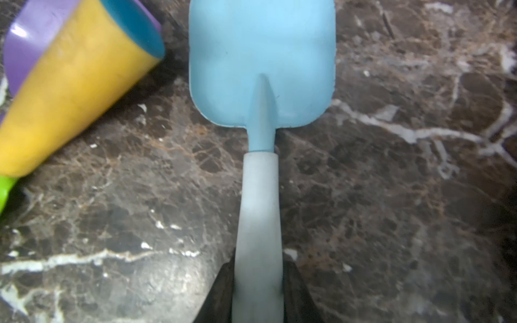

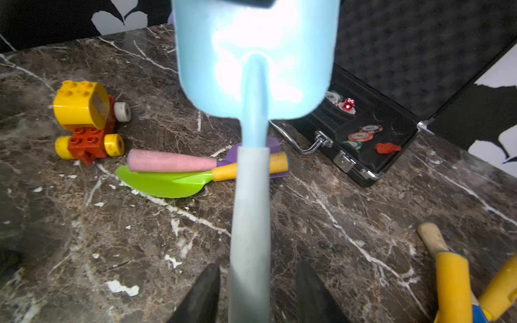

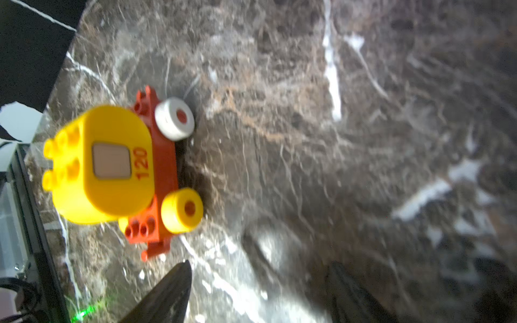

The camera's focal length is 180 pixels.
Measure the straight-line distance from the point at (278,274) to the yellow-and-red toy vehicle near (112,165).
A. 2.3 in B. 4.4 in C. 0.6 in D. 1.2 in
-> B
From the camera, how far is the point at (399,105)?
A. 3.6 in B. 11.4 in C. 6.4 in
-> A
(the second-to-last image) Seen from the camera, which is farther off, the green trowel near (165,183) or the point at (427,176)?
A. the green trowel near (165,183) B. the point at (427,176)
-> B
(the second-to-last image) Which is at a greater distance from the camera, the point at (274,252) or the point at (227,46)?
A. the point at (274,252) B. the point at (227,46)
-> A
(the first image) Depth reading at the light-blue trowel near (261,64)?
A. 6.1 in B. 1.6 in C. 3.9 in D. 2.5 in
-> C
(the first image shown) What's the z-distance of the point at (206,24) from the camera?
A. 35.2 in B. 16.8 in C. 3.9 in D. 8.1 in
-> C
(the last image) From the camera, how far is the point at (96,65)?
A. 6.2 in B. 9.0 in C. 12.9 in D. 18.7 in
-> B
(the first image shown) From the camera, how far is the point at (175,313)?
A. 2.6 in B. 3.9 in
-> B
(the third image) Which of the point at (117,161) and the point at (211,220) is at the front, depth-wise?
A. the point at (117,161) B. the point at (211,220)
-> A
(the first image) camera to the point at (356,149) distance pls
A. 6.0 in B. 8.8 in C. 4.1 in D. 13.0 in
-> C
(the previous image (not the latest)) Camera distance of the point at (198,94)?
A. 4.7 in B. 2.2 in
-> A
